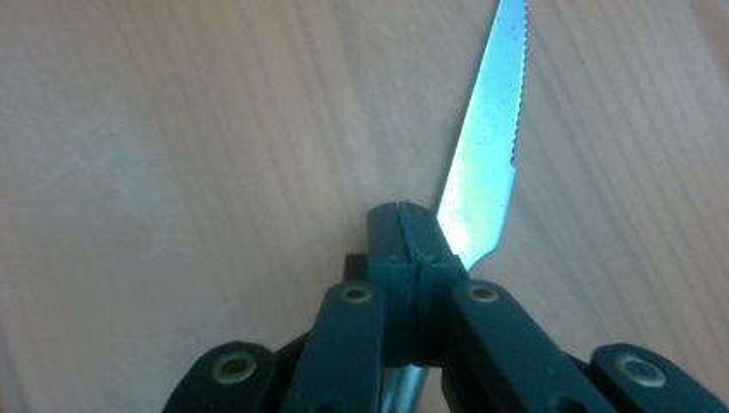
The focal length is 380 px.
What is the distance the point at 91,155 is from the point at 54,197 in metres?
0.02

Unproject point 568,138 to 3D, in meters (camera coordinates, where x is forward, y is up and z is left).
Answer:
(0.120, 0.022, -0.066)

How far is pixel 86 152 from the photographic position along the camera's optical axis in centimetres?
11.0

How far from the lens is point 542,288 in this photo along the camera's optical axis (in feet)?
0.38

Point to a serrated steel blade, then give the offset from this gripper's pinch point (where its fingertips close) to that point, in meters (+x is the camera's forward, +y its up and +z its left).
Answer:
(482, 164), offset (0.005, 0.020, -0.028)

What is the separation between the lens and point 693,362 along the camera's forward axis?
0.12 m

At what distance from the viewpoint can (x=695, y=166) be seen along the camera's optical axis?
12.2cm

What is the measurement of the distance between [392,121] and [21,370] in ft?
0.42

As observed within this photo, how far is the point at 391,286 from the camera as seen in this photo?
0.07 m

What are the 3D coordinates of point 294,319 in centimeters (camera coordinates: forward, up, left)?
(11.0, -3.3, 2.0)

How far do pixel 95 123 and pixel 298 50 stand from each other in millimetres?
64

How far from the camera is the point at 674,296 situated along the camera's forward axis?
0.12 m

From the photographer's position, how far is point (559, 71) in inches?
4.80

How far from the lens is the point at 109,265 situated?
10.8 centimetres

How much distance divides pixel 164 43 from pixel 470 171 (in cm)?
10.2

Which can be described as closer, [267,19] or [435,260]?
[435,260]

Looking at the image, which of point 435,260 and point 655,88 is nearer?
point 435,260
